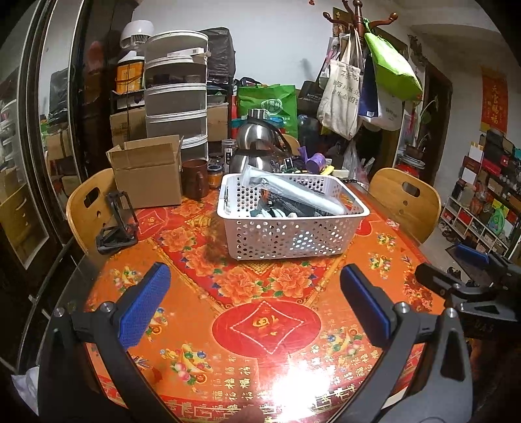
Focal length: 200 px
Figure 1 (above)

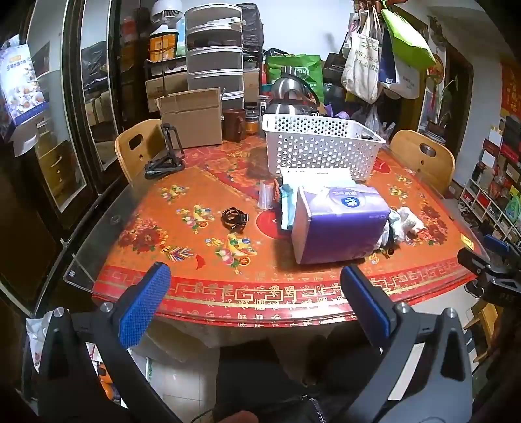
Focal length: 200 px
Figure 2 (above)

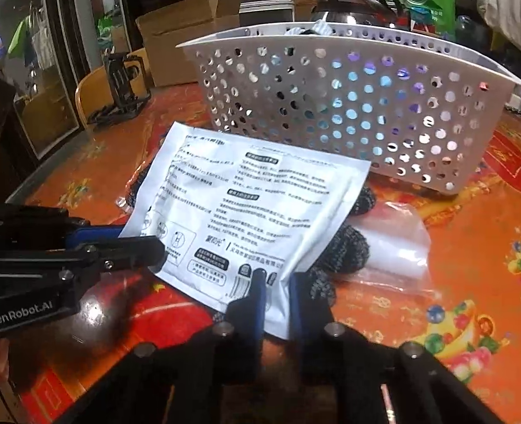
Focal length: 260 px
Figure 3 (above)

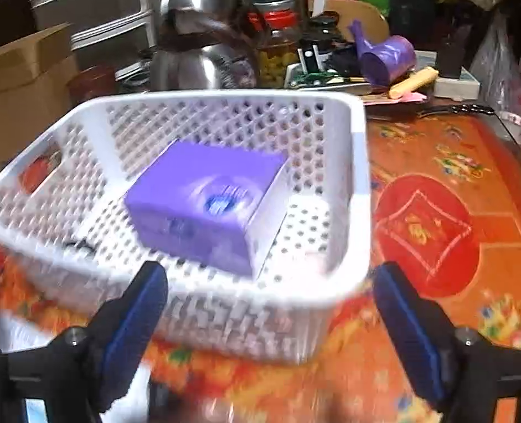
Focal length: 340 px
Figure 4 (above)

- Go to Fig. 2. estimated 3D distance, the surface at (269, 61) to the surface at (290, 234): 124.7 centimetres
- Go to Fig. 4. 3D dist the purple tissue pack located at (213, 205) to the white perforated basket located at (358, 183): 11.2 centimetres
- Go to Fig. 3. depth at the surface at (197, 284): 14.3 centimetres
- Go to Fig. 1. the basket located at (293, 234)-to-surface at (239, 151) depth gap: 24.0 centimetres
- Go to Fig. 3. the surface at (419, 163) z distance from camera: 16.7 centimetres
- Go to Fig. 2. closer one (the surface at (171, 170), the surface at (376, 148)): The surface at (376, 148)
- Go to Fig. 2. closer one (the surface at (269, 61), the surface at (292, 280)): The surface at (292, 280)
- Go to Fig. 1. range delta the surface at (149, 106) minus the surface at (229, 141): -18.5 centimetres
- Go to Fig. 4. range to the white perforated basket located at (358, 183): 18.3 centimetres
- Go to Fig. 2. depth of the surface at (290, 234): 33.1 centimetres
